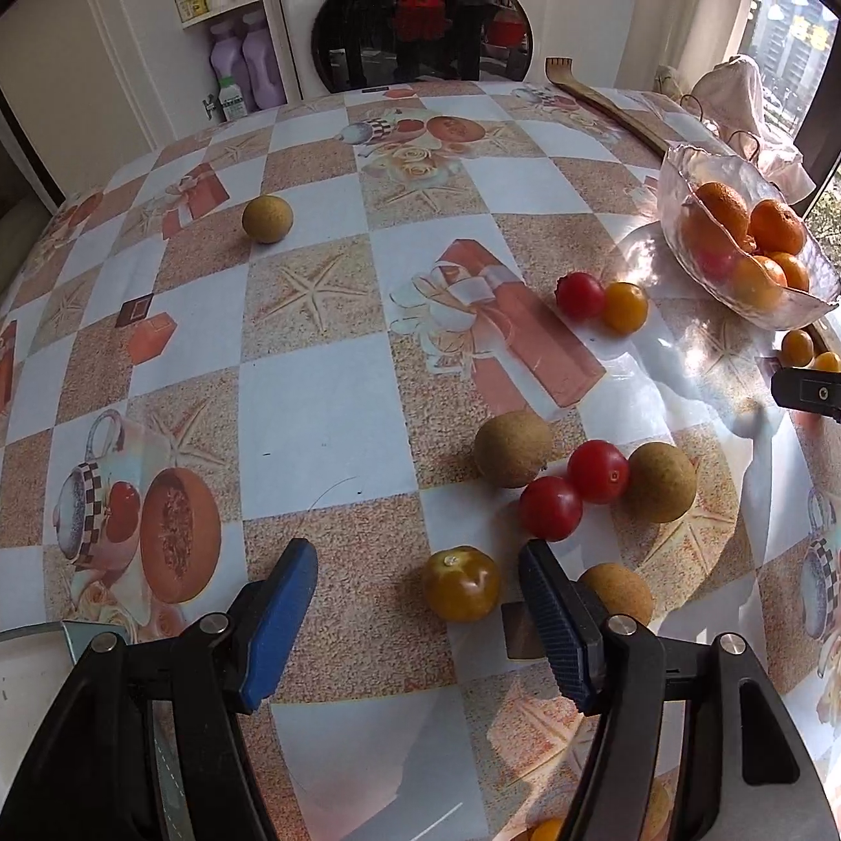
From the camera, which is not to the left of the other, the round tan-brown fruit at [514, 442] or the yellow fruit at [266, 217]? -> The round tan-brown fruit.
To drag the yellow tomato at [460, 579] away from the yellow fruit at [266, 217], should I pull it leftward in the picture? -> No.
